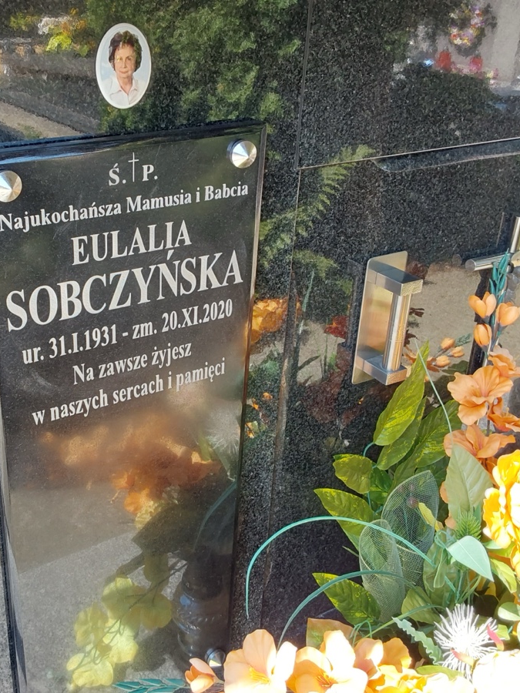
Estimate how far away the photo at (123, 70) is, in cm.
79.2
